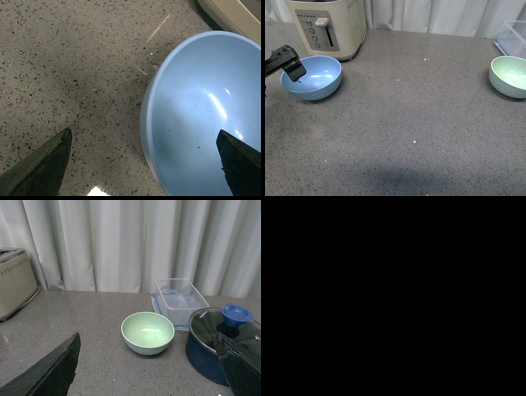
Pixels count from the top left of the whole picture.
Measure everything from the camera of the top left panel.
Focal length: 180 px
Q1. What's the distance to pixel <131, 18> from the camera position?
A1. about 17.1 cm

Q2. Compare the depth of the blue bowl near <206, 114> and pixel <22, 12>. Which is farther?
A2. the blue bowl near <206, 114>

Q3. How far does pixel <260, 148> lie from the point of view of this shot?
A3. about 15.5 cm

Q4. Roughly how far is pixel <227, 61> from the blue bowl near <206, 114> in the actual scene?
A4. about 5.4 cm

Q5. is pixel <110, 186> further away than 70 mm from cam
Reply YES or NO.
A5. YES

